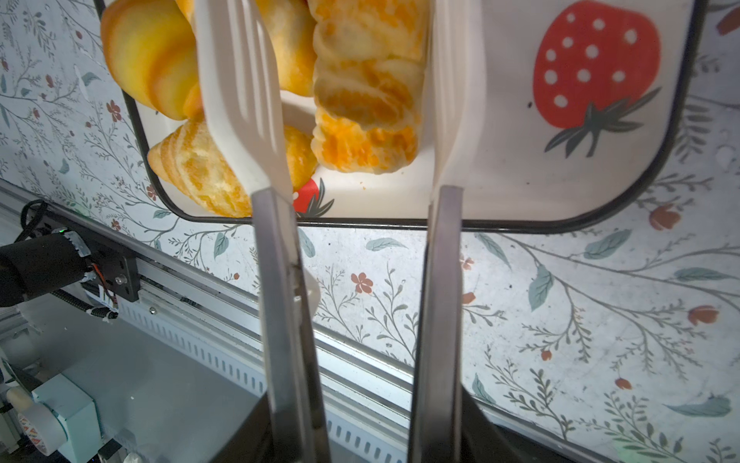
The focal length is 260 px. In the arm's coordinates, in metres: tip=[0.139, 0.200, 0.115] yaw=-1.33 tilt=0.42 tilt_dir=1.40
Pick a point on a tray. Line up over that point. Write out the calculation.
Tray: pixel (600, 209)
Going straight down, the gripper lands at: (419, 258)
Error right in the picture ≈ 0.088 m
Error up in the picture ≈ 0.045 m
Picture right, in the arm's axes = (cos(yaw), sin(yaw)) = (cos(-1.33), sin(-1.33)) = (0.238, -0.971)
Picture up, in the arm's axes = (-sin(yaw), cos(yaw)) = (0.971, 0.238)
Move = error right × picture right + error up × picture up = 0.088 × (0.238, -0.971) + 0.045 × (0.971, 0.238) = (0.065, -0.075) m
New position = tip + move = (0.139, 0.200) + (0.065, -0.075) = (0.204, 0.125) m
Distance to move = √(0.065² + (-0.075)²) = 0.099 m
Lined up before the move (within 0.02 m)? 0.099 ≥ 0.02, so no
